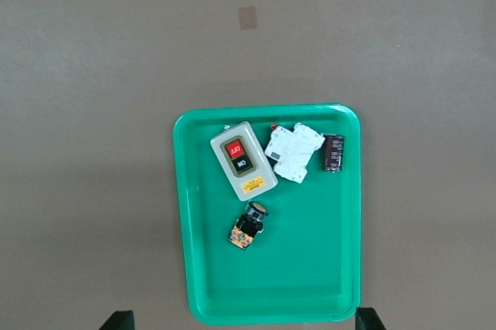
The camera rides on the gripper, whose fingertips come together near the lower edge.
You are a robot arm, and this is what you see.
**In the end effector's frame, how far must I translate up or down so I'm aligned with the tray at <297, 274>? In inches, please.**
Down 5 inches

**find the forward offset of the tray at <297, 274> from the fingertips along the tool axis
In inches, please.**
Around 16 inches

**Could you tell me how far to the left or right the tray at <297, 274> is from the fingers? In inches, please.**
Right 2 inches

